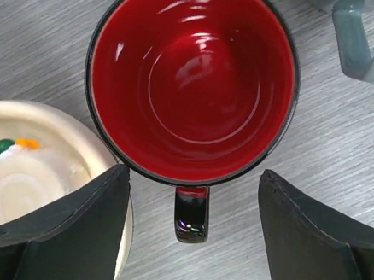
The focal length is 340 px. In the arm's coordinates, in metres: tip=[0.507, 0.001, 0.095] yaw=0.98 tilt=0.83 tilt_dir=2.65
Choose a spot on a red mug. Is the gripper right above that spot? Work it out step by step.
Red mug: pixel (193, 68)
Going straight down, the gripper lands at: (192, 176)
Gap right in the picture: about -0.007 m
Gap up in the picture: about 0.057 m
Picture right, in the arm's axes = (cos(yaw), sin(yaw)) = (cos(0.98), sin(0.98)) = (0.557, 0.830)
Picture up, in the arm's axes = (-sin(yaw), cos(yaw)) = (-0.830, 0.557)
Move = gap right * picture right + gap up * picture up = -0.007 * (0.557, 0.830) + 0.057 * (-0.830, 0.557) = (-0.051, 0.026) m
Target = tip + move = (0.507, 0.001) + (-0.051, 0.026) = (0.456, 0.027) m
Distance to move = sqrt((-0.051)^2 + 0.026^2) = 0.057 m
Lined up (within 0.02 m)? 0.057 >= 0.02, so no
